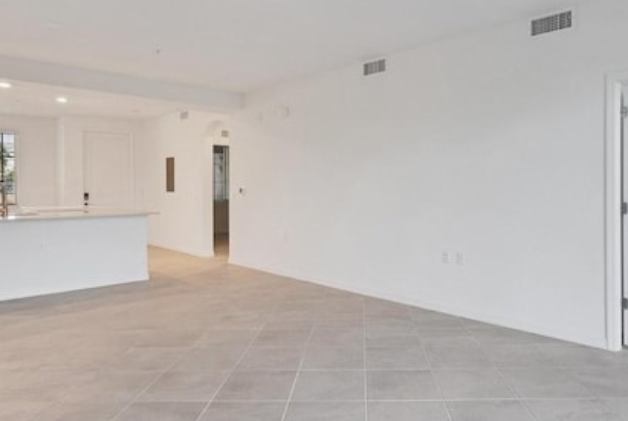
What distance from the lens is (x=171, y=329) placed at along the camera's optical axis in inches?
174

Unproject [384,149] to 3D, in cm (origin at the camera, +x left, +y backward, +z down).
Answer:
(-83, -524, -71)

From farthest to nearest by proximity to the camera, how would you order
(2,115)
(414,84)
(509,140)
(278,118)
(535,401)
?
1. (2,115)
2. (278,118)
3. (414,84)
4. (509,140)
5. (535,401)

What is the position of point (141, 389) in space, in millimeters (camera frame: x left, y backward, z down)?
(1081, -3132, 1139)

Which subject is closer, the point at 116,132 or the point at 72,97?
the point at 72,97

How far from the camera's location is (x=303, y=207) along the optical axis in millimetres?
6452

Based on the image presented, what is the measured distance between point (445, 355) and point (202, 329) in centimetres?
221

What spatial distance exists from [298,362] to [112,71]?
4682 millimetres

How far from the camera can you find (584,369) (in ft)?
10.1

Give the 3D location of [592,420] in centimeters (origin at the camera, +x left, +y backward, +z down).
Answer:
(-154, -241, 116)

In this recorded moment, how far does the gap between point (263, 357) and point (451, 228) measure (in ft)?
7.27

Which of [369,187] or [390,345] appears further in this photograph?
[369,187]

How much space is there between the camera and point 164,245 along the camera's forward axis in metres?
9.92

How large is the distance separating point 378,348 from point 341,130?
2959 millimetres

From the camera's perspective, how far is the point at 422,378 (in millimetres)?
3082

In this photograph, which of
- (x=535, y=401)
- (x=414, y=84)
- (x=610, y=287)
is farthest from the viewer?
(x=414, y=84)

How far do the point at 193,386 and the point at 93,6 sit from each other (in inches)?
122

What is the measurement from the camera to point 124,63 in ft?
19.1

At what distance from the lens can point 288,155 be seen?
6.67m

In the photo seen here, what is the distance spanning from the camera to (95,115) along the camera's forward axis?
9.60m

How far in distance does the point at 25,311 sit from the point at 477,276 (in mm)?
4680

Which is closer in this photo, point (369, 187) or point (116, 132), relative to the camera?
point (369, 187)

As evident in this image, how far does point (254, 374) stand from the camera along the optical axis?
130 inches
